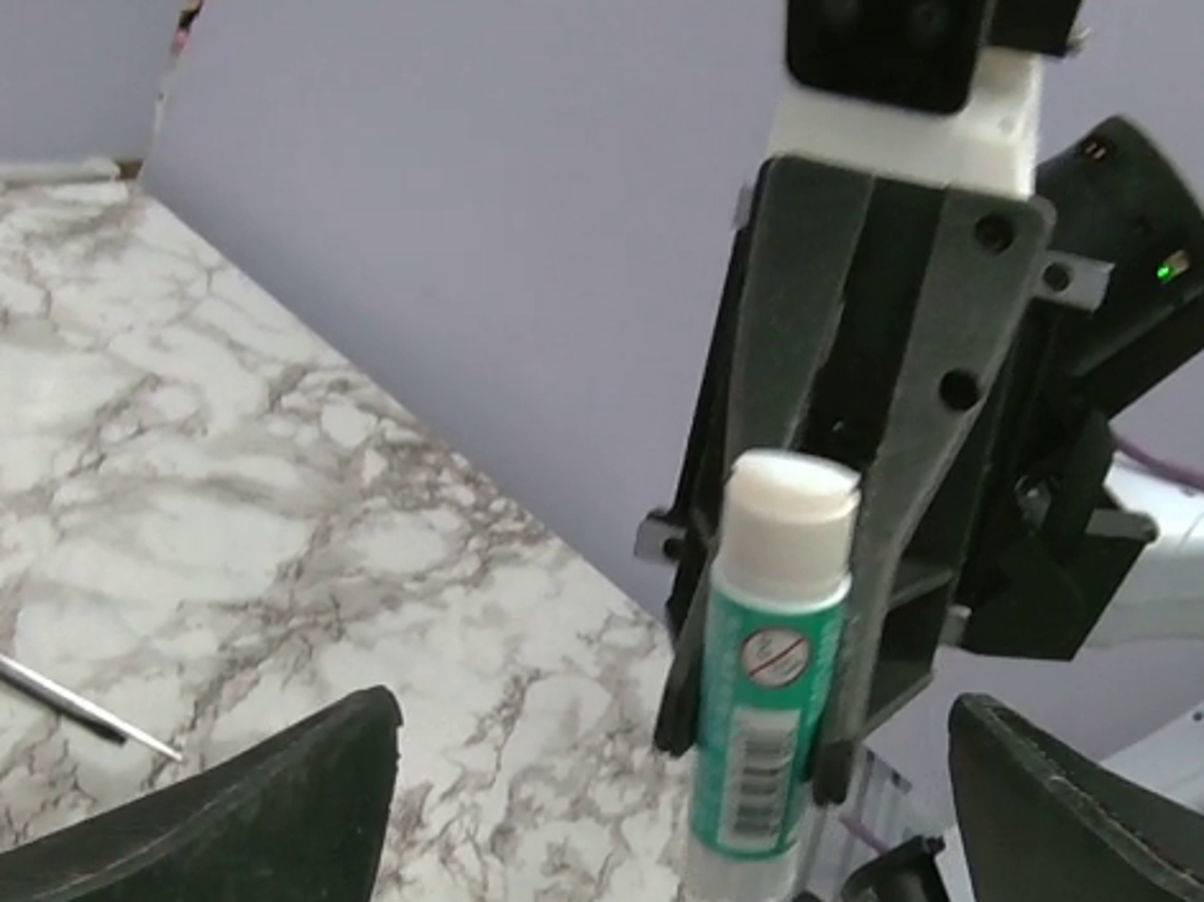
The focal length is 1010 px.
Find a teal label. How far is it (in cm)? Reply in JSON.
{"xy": [768, 660], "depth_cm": 13.9}
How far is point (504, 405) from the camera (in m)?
0.825
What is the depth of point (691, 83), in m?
0.695
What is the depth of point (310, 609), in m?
0.594
